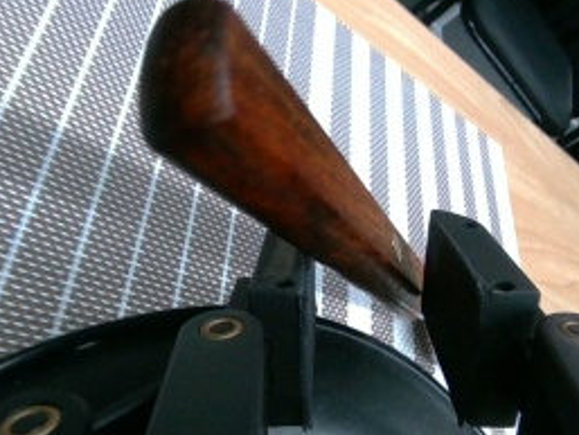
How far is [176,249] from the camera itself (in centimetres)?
13.5

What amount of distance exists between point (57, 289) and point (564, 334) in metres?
0.103

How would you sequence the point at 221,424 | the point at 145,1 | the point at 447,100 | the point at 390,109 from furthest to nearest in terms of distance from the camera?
the point at 447,100 → the point at 390,109 → the point at 145,1 → the point at 221,424

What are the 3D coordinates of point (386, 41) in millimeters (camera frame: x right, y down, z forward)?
(50, -91, 253)

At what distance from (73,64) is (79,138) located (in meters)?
0.023

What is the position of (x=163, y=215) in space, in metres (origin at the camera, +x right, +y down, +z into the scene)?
(-0.034, 0.000, 0.136)

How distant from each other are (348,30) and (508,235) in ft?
0.438

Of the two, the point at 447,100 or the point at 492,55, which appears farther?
the point at 492,55

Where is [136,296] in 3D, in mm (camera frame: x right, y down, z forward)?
(-37, 20, 123)

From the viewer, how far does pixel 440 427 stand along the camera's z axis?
0.415 feet

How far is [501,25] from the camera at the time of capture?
102.5 centimetres

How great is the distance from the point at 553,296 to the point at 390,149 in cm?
13.1

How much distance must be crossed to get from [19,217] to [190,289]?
0.142 ft

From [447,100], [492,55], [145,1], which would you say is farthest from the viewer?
[492,55]

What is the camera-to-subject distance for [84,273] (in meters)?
0.118

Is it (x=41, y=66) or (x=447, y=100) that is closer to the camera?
(x=41, y=66)

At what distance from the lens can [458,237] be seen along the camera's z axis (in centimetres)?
8.8

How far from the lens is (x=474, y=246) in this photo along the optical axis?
85mm

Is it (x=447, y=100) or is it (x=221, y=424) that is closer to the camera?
(x=221, y=424)

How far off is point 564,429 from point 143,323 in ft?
0.247

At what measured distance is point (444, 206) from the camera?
0.741 feet

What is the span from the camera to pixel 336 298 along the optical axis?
16.2cm

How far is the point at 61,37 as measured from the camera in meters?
0.140
